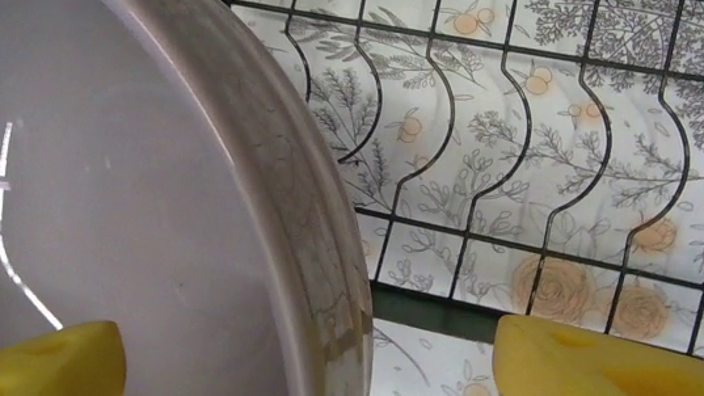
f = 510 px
(1) What tool-frame translation puts the tip on the dish rack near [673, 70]? No need to be exact.
Solution: 184 mm to the right, 0 mm up, 173 mm forward.
